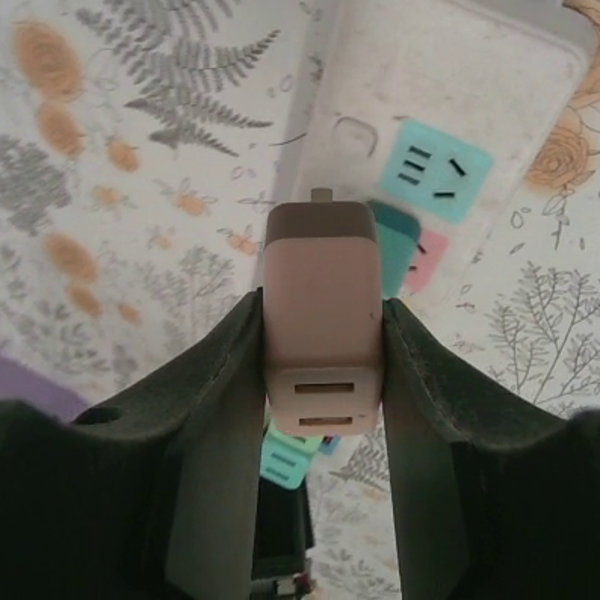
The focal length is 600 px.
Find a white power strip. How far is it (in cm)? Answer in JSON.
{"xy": [448, 77], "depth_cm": 19.0}
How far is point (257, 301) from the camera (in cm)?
13.8
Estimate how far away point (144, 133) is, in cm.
29.7
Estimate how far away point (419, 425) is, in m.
0.08
